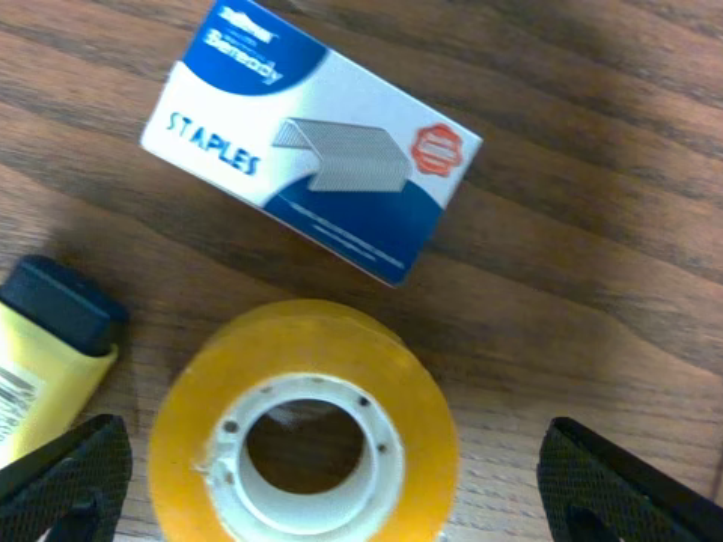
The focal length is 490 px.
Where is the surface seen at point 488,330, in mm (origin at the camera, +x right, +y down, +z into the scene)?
(27, 13, 106)

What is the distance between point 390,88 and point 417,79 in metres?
0.019

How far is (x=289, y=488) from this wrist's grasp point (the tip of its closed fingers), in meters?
0.018

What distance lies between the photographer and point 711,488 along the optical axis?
117mm

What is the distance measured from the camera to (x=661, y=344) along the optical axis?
11.1 cm

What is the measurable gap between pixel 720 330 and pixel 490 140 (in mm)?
67

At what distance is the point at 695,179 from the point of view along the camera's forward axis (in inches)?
4.26

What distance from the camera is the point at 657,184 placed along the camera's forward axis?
107mm

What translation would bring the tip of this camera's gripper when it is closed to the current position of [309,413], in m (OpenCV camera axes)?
(-0.004, -0.004, 0.008)

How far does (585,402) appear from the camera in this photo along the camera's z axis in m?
0.111

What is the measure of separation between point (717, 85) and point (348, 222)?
0.085 m

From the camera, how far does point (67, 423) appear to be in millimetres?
88

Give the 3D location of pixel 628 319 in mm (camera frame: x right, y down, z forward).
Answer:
(58, 11, 110)

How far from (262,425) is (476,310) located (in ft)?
0.168

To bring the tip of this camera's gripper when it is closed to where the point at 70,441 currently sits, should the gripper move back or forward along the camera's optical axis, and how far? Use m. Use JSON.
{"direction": "back", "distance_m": 0.017}

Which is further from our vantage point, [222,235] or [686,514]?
[222,235]

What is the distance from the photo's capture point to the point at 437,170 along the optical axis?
0.085 metres

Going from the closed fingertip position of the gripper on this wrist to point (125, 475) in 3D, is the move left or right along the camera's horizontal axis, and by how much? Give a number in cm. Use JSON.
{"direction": "left", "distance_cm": 4.0}

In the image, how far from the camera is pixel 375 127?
83 mm

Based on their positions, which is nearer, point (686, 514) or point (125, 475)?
point (686, 514)

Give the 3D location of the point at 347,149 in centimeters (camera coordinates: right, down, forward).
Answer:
(-0.3, -2.0, 8.3)

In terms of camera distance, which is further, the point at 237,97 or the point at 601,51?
the point at 601,51

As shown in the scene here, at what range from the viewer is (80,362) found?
0.083m

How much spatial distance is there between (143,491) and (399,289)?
6.9cm

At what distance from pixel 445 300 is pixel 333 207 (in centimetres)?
3.5
